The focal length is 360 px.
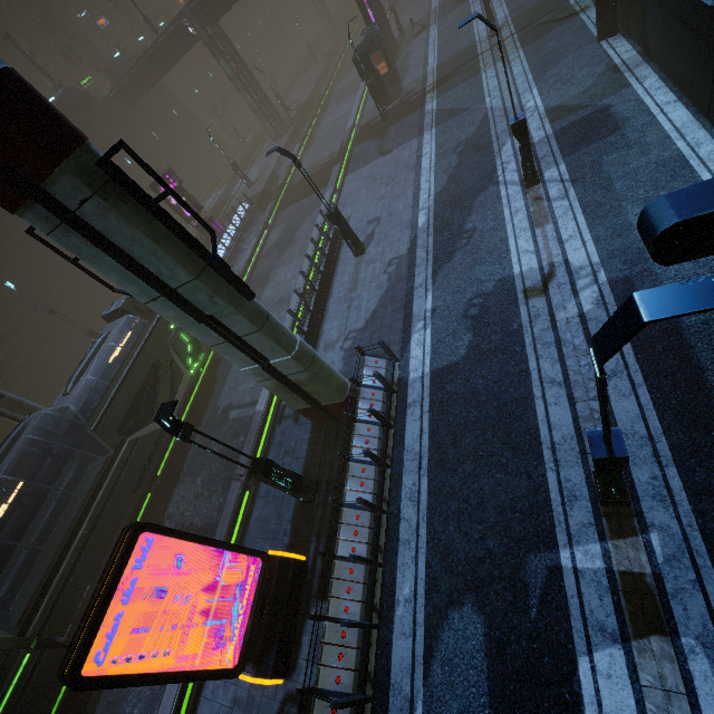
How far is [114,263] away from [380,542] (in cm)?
869

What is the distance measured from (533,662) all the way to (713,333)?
7.63 m

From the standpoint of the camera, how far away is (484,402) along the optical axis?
31.6 feet

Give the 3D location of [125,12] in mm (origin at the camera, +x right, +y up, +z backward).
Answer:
(-29524, 43895, -45531)

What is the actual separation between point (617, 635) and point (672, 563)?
154 cm

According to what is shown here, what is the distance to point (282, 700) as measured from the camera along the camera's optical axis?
8219mm

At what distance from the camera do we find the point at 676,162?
34.7 feet

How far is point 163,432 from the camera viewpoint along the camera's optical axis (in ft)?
56.0

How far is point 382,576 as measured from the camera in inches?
337

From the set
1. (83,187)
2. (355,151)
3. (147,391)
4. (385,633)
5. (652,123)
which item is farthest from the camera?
(355,151)

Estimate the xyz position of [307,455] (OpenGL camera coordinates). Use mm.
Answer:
(-1654, -3289, -11891)

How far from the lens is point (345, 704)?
6656mm

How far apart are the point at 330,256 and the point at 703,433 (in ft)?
48.5

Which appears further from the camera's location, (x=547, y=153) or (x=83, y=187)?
(x=547, y=153)

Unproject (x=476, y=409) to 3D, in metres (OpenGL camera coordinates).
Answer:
(3.23, -1.43, -9.62)

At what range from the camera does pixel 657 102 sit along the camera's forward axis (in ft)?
40.4

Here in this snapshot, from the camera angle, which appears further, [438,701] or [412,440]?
[412,440]

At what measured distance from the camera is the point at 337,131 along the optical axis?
33.2 meters

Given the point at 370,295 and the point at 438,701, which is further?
the point at 370,295

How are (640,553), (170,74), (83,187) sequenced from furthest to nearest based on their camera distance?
1. (170,74)
2. (640,553)
3. (83,187)

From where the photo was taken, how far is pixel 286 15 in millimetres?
72875

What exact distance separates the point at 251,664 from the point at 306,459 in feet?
17.2

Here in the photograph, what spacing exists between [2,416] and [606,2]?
32248 millimetres
